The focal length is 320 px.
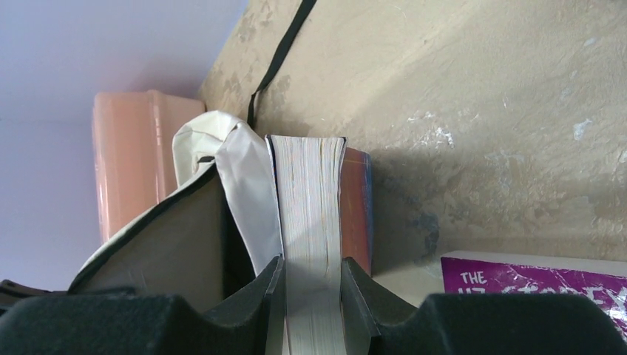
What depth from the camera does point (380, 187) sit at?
1.083 ft

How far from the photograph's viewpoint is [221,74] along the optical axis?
65.7 centimetres

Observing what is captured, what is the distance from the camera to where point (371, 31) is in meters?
0.326

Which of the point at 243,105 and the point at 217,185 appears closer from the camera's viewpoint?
the point at 217,185

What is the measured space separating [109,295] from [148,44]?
47.4 centimetres

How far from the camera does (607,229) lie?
7.42 inches

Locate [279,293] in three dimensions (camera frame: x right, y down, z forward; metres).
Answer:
(-0.012, 0.033, 0.095)

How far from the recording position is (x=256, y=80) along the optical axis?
0.534m

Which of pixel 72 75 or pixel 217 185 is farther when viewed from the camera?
pixel 72 75

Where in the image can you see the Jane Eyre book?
[310, 207]

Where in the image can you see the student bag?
(247,170)

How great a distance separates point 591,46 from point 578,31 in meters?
0.013

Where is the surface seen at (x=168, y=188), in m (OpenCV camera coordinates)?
(-0.309, 0.014, 0.658)

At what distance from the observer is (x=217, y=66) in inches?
26.58

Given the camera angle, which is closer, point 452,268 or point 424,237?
point 452,268

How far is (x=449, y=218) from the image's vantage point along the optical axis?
0.271 meters

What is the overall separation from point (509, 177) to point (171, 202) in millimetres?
315

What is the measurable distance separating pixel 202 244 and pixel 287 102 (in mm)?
226

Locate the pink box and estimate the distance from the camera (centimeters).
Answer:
(126, 155), 62.3 centimeters

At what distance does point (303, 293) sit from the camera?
13.1cm
